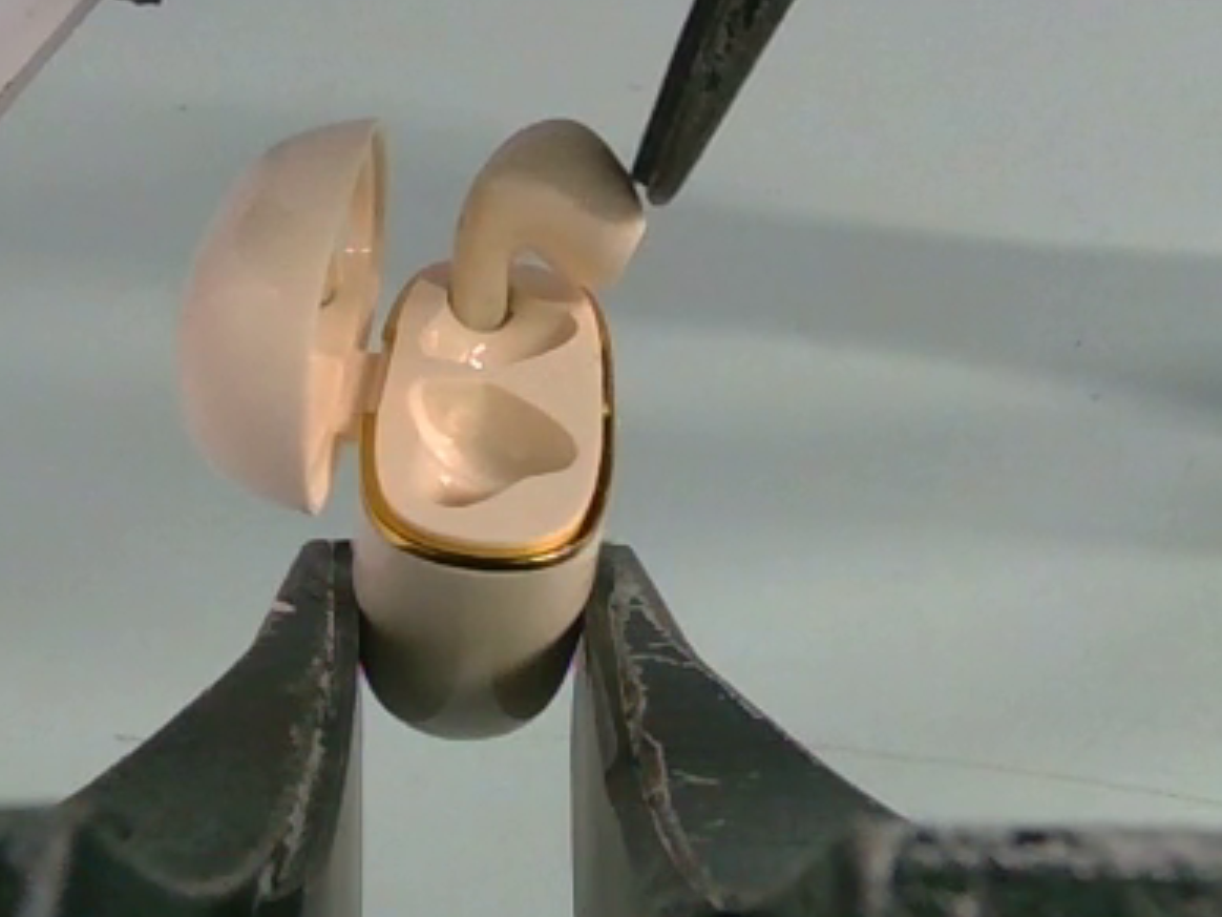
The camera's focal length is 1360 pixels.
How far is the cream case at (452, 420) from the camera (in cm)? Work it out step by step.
True span ≈ 3.8 cm
Edge pixels: (184, 385), (612, 442)
Span in pixels = √((612 - 184)² + (442 - 385)²) = 432 px
Distance = focal length · true span / span in pixels = 1360 · 3.8 / 432 = 12.0 cm
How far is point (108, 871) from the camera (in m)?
0.035
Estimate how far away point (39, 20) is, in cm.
75.9
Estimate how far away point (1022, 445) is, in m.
0.472
